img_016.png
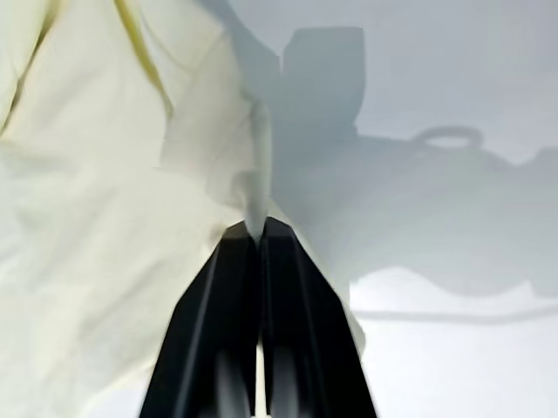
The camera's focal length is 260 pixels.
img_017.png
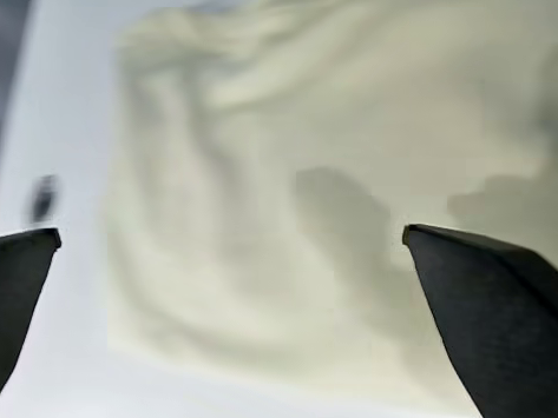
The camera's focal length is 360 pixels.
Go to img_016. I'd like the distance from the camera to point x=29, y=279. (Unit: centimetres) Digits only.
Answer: 21.2
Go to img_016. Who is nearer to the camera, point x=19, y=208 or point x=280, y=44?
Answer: point x=280, y=44
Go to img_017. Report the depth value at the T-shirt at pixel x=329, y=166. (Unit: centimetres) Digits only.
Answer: 19.0
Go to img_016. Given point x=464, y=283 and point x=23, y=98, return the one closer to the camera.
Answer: point x=464, y=283
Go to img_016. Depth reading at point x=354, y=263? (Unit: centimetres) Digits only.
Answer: 15.5
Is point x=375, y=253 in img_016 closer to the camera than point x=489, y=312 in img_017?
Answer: no
